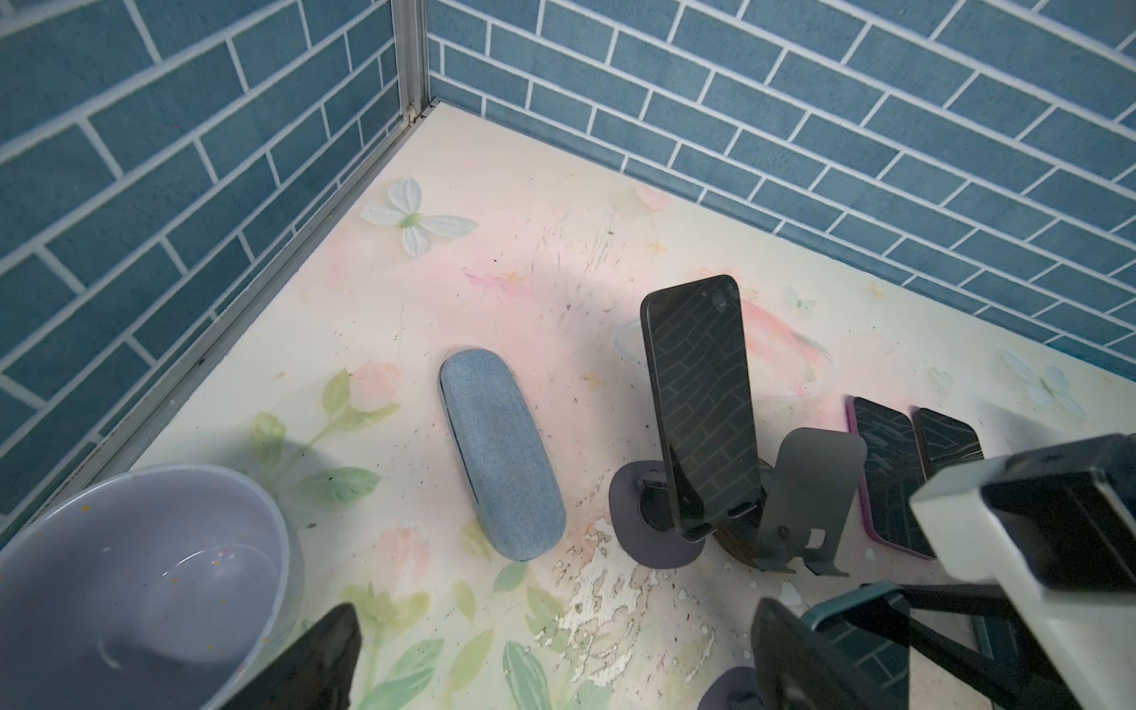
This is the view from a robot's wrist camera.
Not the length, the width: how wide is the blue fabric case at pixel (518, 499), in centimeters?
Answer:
About 5.9cm across.
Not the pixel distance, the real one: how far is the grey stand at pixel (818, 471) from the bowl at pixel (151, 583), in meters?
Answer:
0.428m
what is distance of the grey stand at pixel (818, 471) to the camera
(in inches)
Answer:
11.2in from the camera.
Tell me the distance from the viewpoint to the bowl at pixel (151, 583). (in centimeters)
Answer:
It's roughly 22.8cm from the lens.
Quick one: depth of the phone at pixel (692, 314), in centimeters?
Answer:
About 24.2cm.
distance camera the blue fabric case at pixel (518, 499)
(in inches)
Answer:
11.0in or so.
